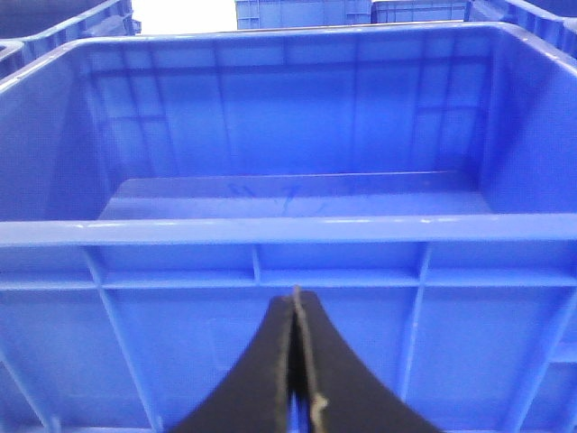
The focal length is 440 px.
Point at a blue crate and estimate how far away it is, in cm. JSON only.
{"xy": [271, 15], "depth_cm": 141.6}
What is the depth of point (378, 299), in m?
0.197
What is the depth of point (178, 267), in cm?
19.0
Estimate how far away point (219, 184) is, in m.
0.509
